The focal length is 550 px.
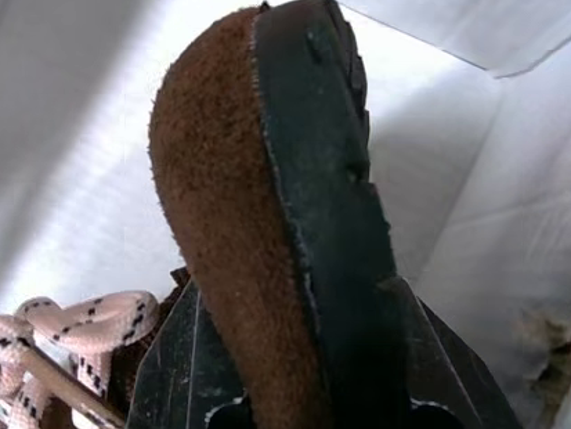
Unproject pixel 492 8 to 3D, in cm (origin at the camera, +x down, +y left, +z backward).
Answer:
(-6.8, -6.8, -18.8)

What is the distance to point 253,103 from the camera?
0.061 meters

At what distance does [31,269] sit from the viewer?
21.9 cm

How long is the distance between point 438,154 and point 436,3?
0.185 ft

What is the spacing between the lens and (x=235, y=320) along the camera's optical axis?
0.063 m

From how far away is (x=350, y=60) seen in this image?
0.072 metres

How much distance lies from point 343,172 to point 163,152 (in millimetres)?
22

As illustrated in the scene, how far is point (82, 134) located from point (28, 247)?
0.052m

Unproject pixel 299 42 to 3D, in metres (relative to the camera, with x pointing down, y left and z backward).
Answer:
(-0.020, -0.002, -0.065)

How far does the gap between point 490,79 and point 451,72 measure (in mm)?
16

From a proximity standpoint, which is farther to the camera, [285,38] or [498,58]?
[498,58]

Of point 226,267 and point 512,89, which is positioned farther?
point 512,89

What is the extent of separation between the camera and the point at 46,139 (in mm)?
226

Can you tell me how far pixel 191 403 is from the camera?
6.3 centimetres

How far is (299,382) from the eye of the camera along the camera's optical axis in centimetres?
5.9

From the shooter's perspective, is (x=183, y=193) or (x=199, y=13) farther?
(x=199, y=13)

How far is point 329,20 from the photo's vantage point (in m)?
0.069

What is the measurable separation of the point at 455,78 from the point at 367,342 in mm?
189

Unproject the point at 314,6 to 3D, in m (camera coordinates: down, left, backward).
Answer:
(-0.026, -0.004, -0.069)

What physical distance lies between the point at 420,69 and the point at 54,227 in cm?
16.2

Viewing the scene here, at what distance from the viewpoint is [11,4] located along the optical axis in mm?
229
